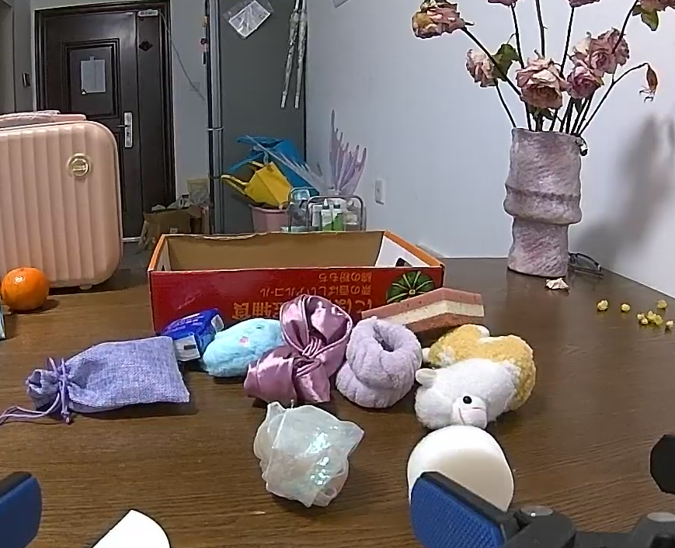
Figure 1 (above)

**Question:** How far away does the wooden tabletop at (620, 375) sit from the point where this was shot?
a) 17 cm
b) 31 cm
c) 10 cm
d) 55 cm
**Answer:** d

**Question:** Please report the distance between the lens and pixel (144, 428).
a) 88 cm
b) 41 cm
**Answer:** b

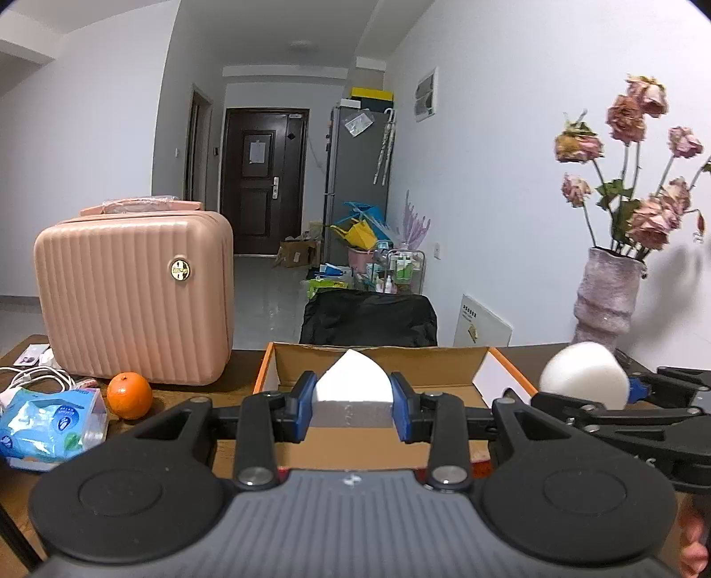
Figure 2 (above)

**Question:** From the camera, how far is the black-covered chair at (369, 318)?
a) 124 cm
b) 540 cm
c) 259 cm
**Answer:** a

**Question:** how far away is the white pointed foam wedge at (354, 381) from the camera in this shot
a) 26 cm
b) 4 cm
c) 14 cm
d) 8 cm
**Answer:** c

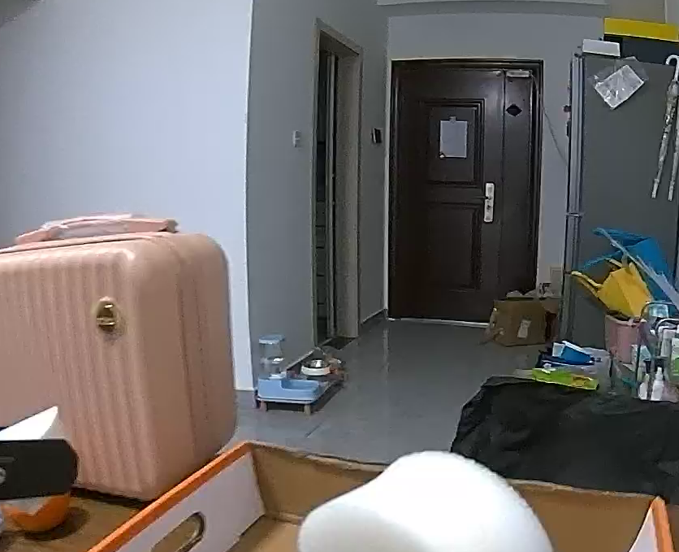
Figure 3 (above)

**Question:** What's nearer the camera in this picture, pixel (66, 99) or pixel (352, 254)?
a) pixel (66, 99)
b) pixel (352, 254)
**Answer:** a

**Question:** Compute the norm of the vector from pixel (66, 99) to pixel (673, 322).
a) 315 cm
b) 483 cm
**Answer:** a

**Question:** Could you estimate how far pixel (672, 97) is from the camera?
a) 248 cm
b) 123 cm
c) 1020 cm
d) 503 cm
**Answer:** a

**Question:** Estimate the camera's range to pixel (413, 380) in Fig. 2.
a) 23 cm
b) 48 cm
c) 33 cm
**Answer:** b

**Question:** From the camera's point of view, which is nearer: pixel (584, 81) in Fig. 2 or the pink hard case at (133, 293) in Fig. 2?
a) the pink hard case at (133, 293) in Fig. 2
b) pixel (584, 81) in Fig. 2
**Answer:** a

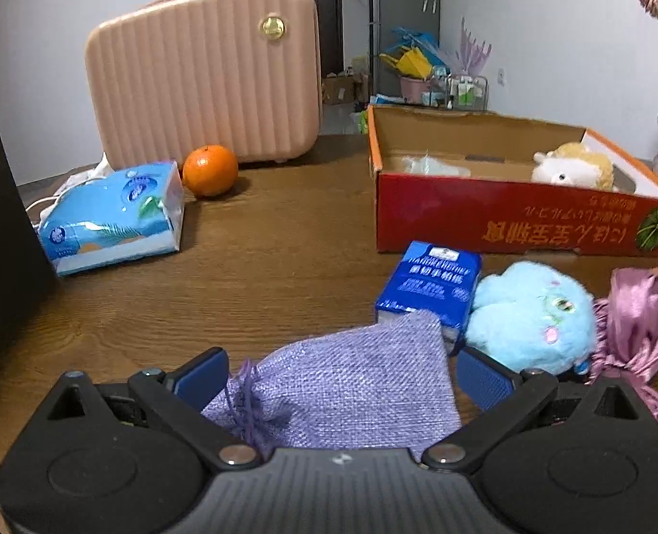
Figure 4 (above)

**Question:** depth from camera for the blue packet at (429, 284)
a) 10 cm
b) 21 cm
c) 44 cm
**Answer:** b

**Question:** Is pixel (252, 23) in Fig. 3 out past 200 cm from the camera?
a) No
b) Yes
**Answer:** b

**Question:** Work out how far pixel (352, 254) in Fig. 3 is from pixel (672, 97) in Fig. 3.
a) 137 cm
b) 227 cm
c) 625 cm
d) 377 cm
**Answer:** b

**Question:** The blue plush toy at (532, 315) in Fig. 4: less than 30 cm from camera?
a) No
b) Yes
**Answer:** b

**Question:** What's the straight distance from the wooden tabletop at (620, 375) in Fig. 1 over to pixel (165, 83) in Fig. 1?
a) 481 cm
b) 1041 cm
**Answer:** a

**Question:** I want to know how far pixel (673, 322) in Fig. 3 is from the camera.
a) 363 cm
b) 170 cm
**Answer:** b

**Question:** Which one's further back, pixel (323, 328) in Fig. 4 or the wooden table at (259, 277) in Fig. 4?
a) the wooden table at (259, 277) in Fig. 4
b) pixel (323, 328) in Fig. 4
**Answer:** a

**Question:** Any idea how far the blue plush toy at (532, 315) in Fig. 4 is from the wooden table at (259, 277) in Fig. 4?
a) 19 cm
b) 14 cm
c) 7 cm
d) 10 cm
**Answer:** a

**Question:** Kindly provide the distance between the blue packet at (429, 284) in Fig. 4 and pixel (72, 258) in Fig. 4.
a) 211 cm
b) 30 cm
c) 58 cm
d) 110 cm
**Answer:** b

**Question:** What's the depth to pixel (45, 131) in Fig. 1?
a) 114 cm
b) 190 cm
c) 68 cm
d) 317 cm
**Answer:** c

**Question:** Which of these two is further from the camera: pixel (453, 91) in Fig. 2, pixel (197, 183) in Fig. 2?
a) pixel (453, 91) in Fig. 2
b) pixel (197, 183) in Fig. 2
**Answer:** b

